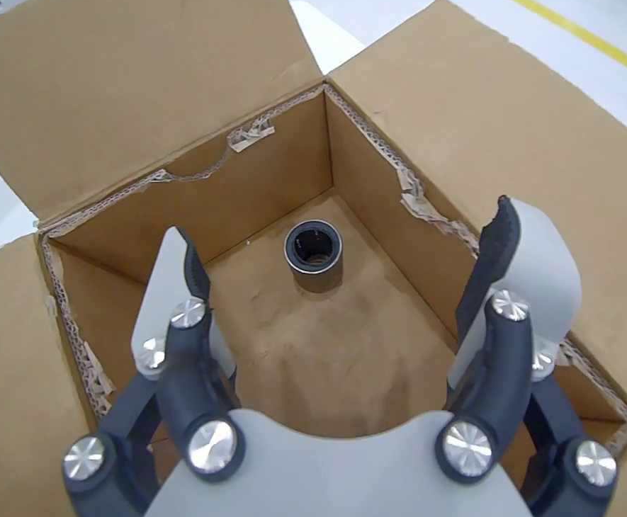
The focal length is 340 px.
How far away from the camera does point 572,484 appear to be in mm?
62

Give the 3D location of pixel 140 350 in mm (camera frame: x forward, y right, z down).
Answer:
(93, -44, 23)

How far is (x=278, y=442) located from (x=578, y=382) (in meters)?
0.199

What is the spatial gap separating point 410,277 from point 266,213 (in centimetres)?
16.3

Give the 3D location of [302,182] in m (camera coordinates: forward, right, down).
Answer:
(0.349, -0.013, -0.079)

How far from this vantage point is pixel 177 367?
0.080 metres

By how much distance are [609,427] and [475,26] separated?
0.279 metres

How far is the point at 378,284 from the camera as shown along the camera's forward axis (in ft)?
1.147

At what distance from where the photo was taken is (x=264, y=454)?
0.061m

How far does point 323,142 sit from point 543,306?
0.270 metres

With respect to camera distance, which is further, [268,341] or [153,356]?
[268,341]

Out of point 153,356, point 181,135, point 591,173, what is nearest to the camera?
point 153,356

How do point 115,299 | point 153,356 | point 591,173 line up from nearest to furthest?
point 153,356
point 591,173
point 115,299

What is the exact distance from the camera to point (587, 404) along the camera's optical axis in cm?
18.2

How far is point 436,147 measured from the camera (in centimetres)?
21.1

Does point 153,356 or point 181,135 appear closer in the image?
point 153,356

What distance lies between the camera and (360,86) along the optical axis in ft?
0.781

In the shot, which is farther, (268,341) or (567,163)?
(268,341)

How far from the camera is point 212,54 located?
226 millimetres

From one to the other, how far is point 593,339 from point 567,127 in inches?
5.18

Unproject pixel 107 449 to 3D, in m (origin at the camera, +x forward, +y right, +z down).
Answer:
(0.080, -0.044, 0.041)

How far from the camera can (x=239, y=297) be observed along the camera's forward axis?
0.362 metres

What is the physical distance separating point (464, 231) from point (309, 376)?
20.4 cm
